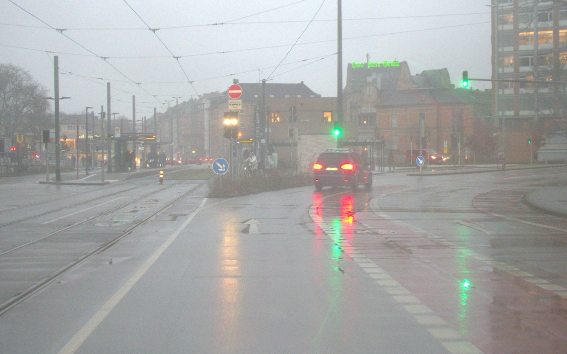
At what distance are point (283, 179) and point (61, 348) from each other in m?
29.1

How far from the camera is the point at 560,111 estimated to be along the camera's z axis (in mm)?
23083

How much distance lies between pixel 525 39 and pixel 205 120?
1648 cm

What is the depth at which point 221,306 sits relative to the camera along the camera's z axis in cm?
3676

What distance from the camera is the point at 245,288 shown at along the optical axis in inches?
1635

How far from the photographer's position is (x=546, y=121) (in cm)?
2317

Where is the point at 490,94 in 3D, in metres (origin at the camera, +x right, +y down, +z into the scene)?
(4.82, -1.81, 23.34)

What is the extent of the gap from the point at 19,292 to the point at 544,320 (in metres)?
5.63

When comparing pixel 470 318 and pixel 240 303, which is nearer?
pixel 470 318

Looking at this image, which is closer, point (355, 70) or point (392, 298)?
point (392, 298)

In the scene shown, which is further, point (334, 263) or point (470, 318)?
point (334, 263)

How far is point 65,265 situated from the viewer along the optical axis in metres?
14.2

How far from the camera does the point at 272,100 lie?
4132 cm

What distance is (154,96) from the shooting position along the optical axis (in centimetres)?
3685

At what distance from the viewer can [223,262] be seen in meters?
37.1

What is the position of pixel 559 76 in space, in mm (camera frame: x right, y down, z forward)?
(6315, -2176, 22963)

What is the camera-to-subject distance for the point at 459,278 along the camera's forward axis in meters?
12.6

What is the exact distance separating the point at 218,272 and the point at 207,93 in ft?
26.8

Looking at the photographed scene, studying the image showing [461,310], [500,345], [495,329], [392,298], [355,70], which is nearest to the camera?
[500,345]

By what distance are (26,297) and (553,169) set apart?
1528 centimetres

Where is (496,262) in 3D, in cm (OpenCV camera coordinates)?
(310, 127, 1461)

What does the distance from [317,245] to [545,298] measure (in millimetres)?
26272

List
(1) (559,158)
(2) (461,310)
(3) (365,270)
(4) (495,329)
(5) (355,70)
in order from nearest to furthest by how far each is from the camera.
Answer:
(4) (495,329)
(2) (461,310)
(3) (365,270)
(1) (559,158)
(5) (355,70)
